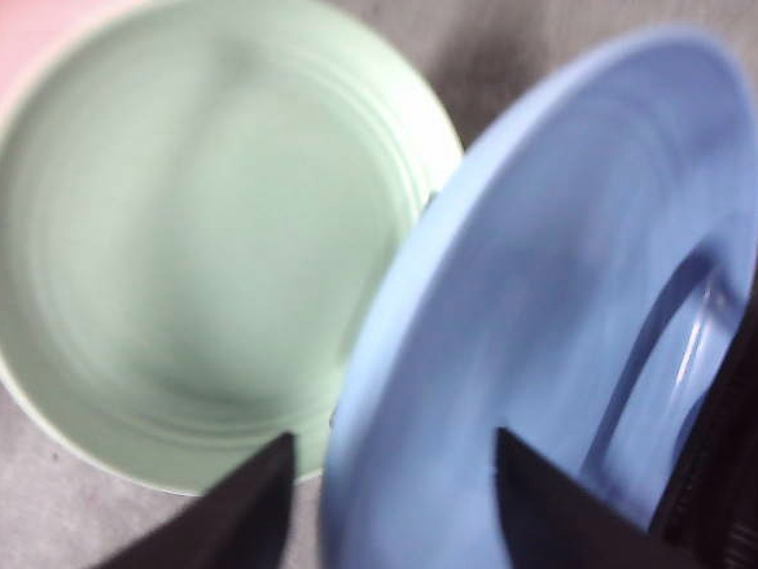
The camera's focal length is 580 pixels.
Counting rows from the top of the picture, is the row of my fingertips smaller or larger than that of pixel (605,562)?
Smaller

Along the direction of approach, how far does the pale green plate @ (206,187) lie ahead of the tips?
0.132 metres

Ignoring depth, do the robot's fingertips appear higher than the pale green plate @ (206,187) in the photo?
No

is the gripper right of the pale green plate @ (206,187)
Yes

